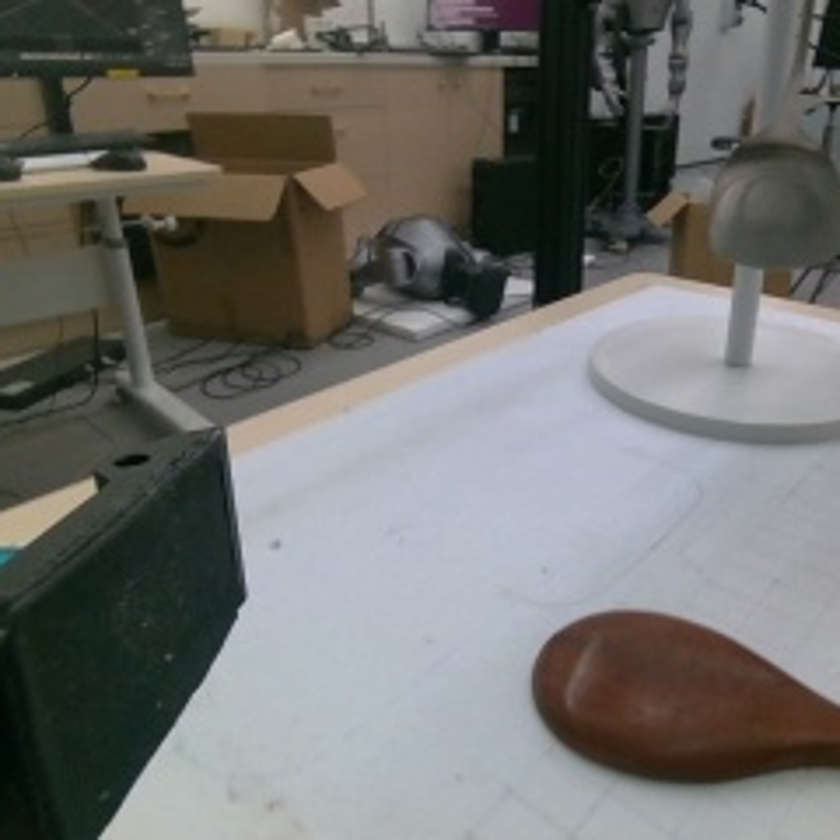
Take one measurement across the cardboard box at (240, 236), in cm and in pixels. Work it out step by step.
Real size ~ 68.4 cm
Endpoints: (233, 336), (251, 113)
Size in pixels = sqrt((251 - 233)**2 + (336 - 113)**2) = 224 px
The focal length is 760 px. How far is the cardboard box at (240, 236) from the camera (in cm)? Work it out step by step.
Distance from the camera = focal length * real size / size in pixels = 760 * 68.4 / 224 = 232.1 cm
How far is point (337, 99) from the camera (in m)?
2.801
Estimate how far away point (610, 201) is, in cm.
402.8
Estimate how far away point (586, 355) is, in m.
0.585
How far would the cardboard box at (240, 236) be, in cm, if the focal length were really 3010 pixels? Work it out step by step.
Distance from the camera = focal length * real size / size in pixels = 3010 * 68.4 / 224 = 919.1 cm
